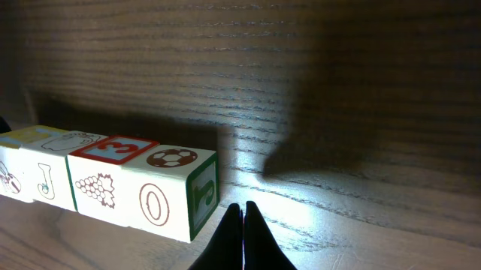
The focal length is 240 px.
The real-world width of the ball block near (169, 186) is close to 0.043 m.
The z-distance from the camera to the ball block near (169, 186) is 0.089 m.
